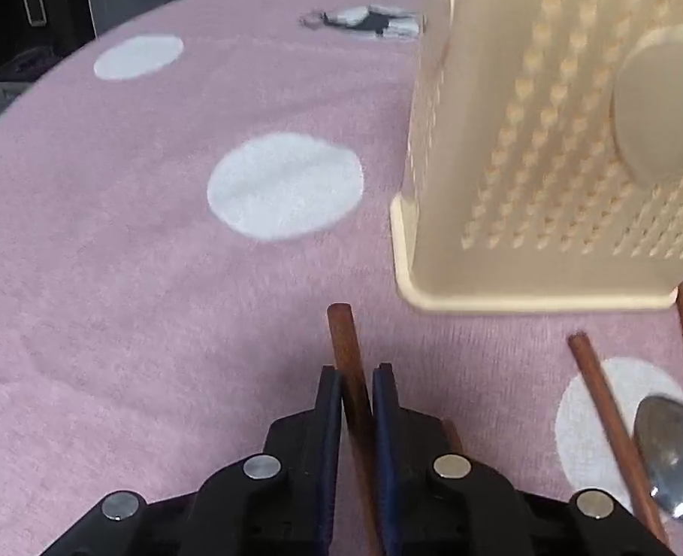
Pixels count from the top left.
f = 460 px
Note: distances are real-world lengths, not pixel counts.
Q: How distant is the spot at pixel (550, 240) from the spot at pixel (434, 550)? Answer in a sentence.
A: A straight line from the spot at pixel (434, 550) to the spot at pixel (550, 240) would be 106 mm long.
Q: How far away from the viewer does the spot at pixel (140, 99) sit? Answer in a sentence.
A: Looking through the camera, the spot at pixel (140, 99) is about 250 mm away.
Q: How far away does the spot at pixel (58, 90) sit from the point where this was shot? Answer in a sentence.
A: The depth of the spot at pixel (58, 90) is 262 mm.
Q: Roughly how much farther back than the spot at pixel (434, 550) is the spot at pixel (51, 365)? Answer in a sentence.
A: Relative to the camera, the spot at pixel (51, 365) is deeper than the spot at pixel (434, 550) by 84 mm.
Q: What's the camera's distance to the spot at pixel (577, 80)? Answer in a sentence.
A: The spot at pixel (577, 80) sits 88 mm from the camera.
